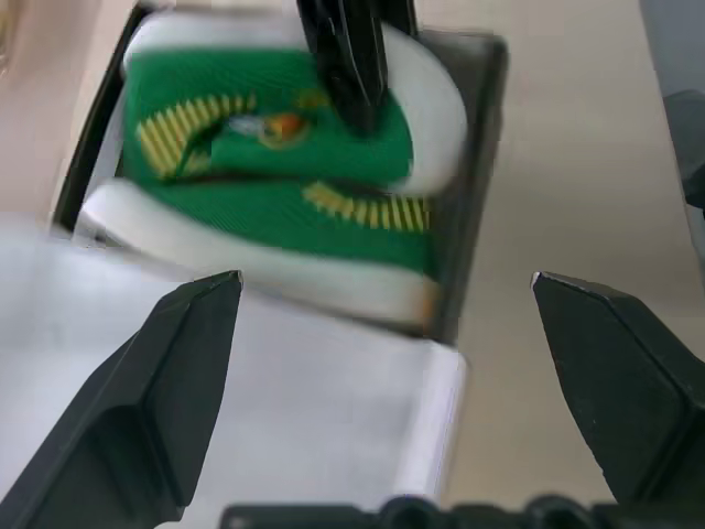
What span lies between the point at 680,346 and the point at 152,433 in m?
0.079

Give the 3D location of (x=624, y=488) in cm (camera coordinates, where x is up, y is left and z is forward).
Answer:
(-3.7, -4.5, 7.0)

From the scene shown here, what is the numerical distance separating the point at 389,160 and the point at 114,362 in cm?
12.0

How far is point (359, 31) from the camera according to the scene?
143mm

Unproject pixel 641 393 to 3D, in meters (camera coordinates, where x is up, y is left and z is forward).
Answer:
(-0.020, -0.044, 0.066)

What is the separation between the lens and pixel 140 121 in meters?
0.169

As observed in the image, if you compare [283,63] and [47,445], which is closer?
[47,445]

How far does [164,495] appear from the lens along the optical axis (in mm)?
69

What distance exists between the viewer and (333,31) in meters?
0.143

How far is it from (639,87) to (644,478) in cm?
22.7

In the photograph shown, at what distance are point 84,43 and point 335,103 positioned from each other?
22.1cm

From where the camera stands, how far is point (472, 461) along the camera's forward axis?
0.557ft

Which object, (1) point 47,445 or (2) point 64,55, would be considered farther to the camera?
(2) point 64,55

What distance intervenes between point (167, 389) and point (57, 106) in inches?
10.78

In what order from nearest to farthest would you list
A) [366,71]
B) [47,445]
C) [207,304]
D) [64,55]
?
[47,445] → [207,304] → [366,71] → [64,55]

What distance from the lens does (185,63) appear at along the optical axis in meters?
0.163

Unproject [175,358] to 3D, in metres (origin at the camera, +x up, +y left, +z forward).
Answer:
(-0.014, 0.027, 0.066)

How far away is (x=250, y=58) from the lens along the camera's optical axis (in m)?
0.161

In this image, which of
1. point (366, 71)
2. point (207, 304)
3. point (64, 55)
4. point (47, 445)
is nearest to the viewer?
point (47, 445)

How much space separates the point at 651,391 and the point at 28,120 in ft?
1.078

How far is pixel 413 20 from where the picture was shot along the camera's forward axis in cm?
17.3

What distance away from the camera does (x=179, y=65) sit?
0.537ft

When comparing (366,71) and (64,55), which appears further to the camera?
(64,55)
